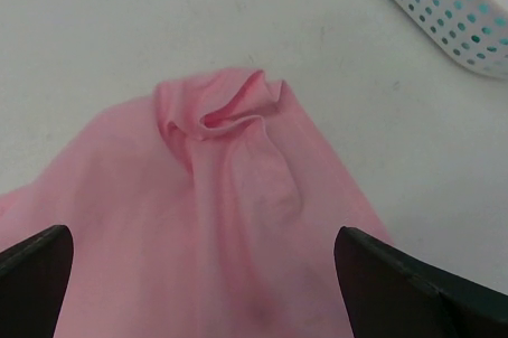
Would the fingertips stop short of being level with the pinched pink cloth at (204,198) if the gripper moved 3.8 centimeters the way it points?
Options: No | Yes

Yes

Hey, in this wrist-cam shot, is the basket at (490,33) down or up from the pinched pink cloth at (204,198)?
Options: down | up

up

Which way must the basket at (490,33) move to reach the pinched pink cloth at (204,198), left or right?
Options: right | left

left

